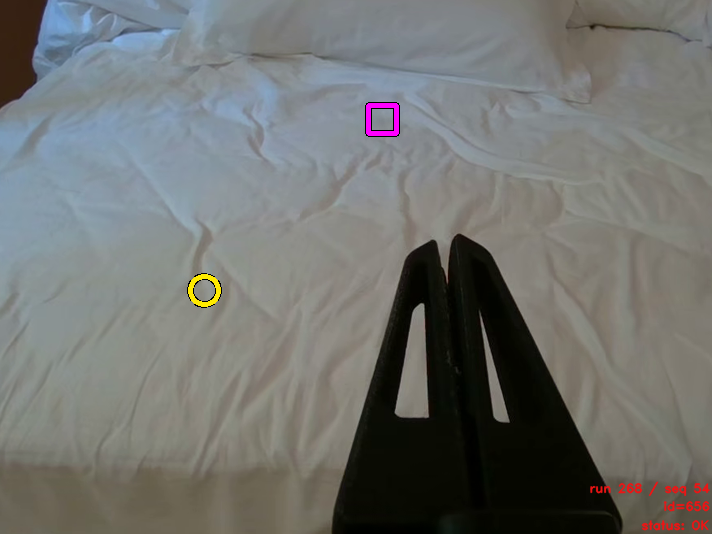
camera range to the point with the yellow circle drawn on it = 604 mm.
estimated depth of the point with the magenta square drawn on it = 875 mm.
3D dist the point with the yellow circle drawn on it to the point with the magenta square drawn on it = 438 mm.
